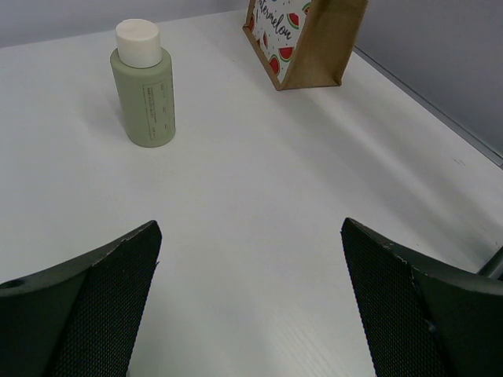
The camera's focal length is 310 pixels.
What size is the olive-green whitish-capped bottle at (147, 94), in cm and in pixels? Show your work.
Real size: about 15.3 cm
Opposite edges: (131, 19), (159, 145)
Apparent size = sqrt((159 - 131)^2 + (145 - 19)^2) = 129 px
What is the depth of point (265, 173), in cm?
43.6
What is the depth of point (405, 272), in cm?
8.6
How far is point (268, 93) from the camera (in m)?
0.540
